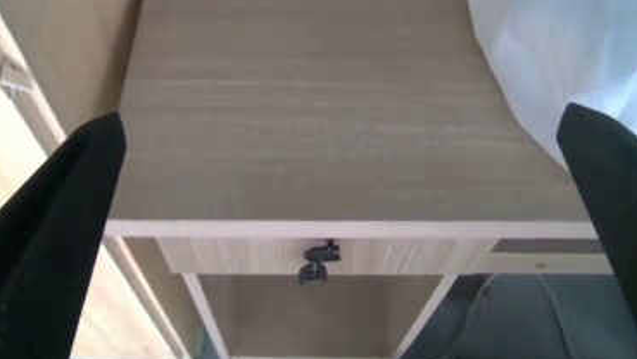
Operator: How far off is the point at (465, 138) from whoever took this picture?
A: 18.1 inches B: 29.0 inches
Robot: A
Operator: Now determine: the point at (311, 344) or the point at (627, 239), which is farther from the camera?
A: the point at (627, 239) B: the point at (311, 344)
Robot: B
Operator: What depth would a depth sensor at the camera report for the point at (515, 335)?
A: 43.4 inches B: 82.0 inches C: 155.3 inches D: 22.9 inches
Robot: A
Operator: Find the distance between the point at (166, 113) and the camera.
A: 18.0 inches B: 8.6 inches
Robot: A
